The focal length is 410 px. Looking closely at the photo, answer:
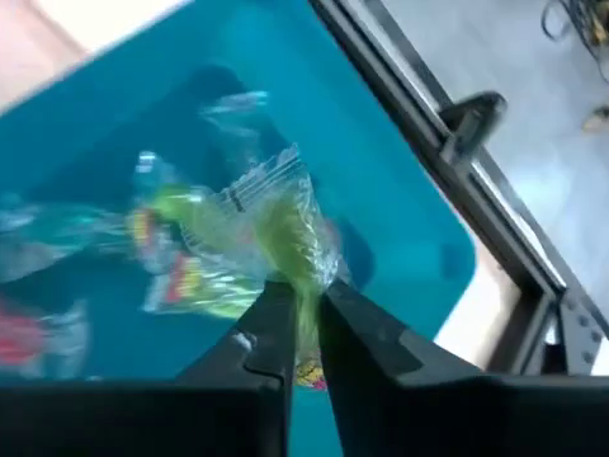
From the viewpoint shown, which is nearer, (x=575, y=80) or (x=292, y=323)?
(x=292, y=323)

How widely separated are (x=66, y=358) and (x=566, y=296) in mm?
352

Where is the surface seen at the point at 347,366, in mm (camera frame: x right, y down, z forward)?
(8, 27, 81)

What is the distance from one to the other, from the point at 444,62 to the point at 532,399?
1.83 meters

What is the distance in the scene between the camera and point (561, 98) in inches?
80.20

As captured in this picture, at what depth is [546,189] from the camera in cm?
189.4

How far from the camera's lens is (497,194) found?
0.32m

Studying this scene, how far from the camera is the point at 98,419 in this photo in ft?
0.11

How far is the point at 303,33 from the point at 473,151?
0.15 m

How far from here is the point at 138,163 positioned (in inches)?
7.93

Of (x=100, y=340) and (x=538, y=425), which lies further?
(x=100, y=340)

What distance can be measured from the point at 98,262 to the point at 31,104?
3.18 inches

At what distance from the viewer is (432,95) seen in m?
0.31

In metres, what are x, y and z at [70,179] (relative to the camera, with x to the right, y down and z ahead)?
(-0.110, -0.023, 0.185)

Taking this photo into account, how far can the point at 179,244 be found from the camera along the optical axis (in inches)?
7.95

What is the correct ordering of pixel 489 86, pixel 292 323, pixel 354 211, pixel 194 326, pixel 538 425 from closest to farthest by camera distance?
pixel 538 425 < pixel 292 323 < pixel 194 326 < pixel 354 211 < pixel 489 86

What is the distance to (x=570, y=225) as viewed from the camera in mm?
1958

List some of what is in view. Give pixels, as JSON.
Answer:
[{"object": "green-wrapped candy", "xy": [283, 241]}]
